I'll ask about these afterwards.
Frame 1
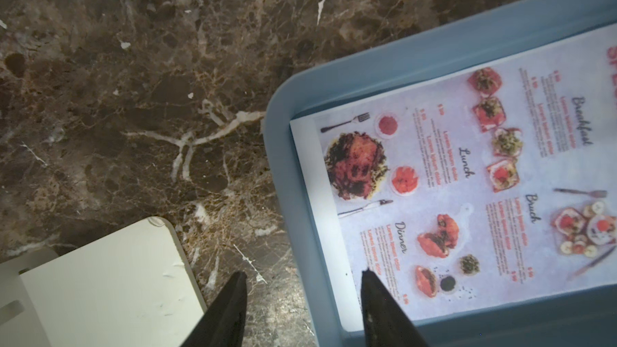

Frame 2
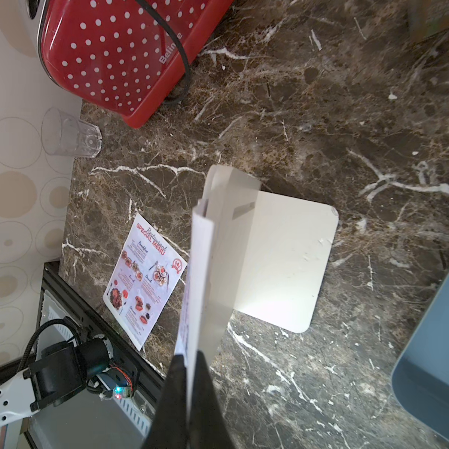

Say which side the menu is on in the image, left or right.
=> left
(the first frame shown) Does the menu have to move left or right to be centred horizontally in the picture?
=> left
